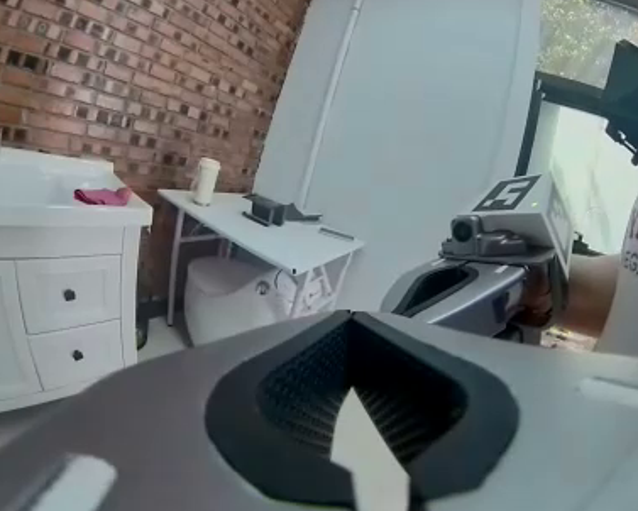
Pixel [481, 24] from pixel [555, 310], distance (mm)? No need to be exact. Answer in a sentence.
The 3D distance between pixel [481, 24] and pixel [555, 310] comes to 1461 mm.
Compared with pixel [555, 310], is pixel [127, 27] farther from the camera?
Yes.
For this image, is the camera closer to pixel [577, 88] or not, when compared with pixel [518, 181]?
No.
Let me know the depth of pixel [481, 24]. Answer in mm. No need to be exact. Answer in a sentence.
The distance between the lens and pixel [481, 24] is 775 mm.
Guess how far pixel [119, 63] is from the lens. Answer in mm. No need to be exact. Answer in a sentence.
The z-distance from the camera to pixel [119, 63] is 702 mm.
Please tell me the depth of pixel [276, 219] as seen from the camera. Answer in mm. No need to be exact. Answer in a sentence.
The estimated depth of pixel [276, 219] from the camera is 1076 mm.
